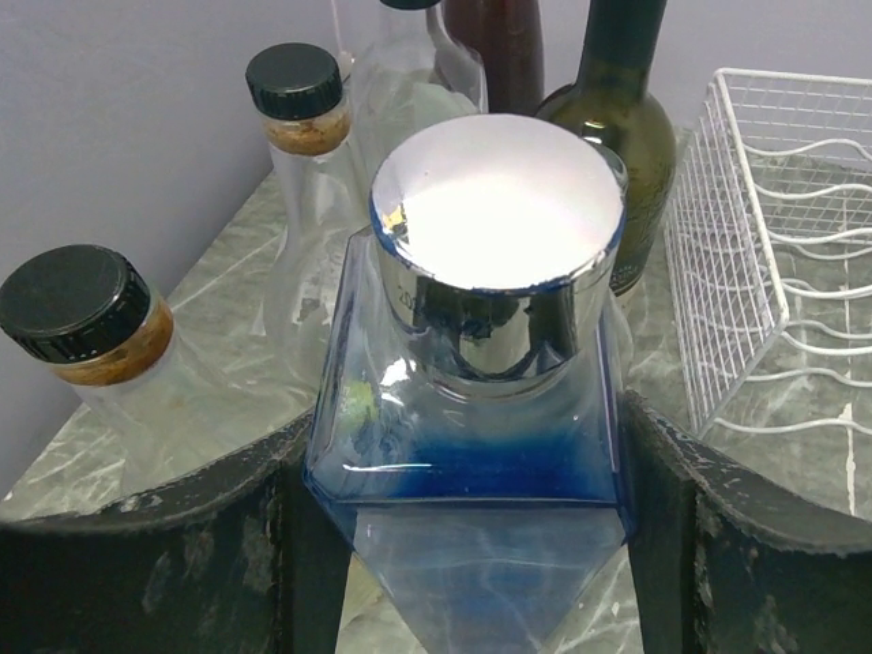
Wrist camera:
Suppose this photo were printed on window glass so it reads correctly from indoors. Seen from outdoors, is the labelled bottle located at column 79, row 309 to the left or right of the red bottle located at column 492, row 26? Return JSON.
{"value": "right"}
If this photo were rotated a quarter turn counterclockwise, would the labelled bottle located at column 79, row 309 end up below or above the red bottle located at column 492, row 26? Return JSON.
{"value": "below"}
